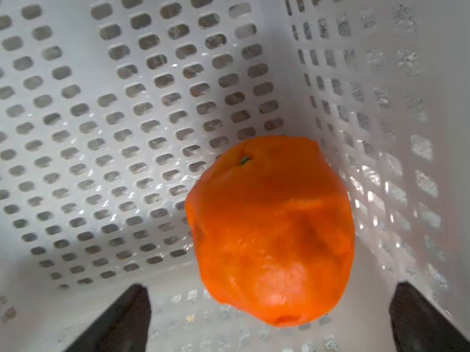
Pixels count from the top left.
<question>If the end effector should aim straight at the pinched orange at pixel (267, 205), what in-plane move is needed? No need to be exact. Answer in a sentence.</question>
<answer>Jog 3 mm to the left and 18 mm up.</answer>
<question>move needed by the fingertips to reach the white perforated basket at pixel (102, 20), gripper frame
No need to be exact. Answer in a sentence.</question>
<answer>Move the gripper 87 mm to the left, 66 mm up and 95 mm forward.</answer>
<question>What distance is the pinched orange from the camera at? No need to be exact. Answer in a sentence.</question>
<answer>It's roughly 108 mm from the lens.</answer>
